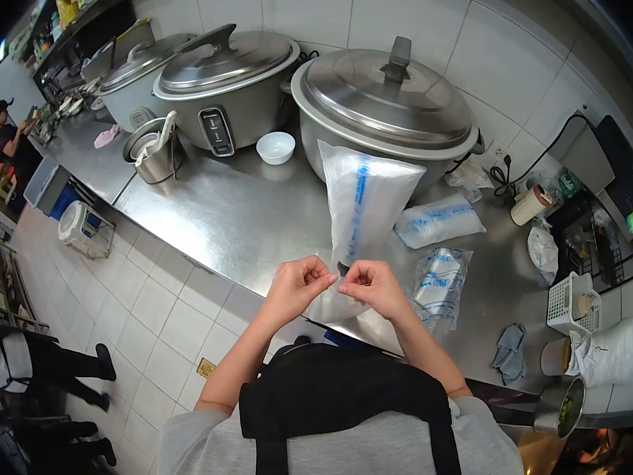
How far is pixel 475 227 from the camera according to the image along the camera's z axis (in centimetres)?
54.1

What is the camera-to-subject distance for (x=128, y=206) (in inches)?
23.07

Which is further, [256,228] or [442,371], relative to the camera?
[256,228]

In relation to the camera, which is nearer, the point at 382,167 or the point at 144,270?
the point at 382,167

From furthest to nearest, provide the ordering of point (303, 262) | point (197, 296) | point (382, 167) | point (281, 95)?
point (197, 296)
point (281, 95)
point (303, 262)
point (382, 167)

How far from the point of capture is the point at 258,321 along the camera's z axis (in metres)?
0.305

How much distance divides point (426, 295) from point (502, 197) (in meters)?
0.482

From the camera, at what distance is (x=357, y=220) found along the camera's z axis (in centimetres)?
35.7

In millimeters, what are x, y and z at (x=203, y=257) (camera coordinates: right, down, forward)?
(-271, 46, 540)

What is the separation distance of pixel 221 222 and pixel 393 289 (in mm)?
447

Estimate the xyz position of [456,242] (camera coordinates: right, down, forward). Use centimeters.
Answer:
(37.4, 1.0, 57.6)

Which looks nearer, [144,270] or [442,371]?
[442,371]

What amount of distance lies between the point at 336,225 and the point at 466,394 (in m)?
0.361

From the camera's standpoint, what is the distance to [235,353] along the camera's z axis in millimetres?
301

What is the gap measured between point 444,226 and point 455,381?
0.338 metres

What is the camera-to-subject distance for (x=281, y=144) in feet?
2.154

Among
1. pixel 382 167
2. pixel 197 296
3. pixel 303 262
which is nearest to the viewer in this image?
pixel 382 167

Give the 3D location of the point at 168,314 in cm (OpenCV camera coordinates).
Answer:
(-90.1, 46.1, 123.3)

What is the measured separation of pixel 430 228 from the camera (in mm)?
492

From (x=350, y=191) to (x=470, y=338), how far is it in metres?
0.488

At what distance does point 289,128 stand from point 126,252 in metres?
1.495

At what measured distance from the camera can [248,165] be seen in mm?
677

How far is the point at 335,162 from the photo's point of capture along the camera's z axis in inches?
12.18
